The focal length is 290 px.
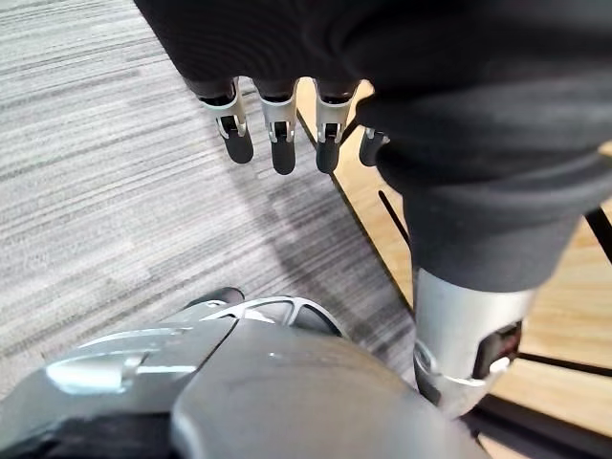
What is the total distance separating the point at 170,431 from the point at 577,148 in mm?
126

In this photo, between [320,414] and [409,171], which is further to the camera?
[320,414]

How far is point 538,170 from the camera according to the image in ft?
0.173

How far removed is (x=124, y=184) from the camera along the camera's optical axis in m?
0.551

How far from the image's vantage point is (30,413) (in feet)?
0.357

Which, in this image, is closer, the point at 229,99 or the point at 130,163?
the point at 229,99

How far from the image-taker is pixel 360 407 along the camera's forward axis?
3.78 inches

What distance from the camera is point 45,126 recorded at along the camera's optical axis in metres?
0.537

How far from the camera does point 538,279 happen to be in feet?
0.221

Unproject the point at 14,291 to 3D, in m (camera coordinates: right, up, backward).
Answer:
(-0.493, -0.087, -0.474)

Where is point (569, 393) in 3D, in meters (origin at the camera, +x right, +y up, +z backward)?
(0.310, -0.188, -0.349)

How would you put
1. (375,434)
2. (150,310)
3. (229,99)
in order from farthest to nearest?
(150,310)
(229,99)
(375,434)

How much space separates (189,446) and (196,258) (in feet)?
1.661

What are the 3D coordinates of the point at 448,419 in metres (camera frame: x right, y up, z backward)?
(0.048, -0.065, -0.104)

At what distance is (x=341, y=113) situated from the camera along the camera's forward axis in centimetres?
14.6

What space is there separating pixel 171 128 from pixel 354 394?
0.645 metres

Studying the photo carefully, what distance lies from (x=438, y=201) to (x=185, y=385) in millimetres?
112

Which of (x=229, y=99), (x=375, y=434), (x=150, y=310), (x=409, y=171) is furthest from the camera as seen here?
(x=150, y=310)

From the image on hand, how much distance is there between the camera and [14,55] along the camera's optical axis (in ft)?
1.794

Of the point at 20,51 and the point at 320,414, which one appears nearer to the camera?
the point at 320,414

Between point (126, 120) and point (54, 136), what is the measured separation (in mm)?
127

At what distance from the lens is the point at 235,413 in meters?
0.094

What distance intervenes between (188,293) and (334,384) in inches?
19.54
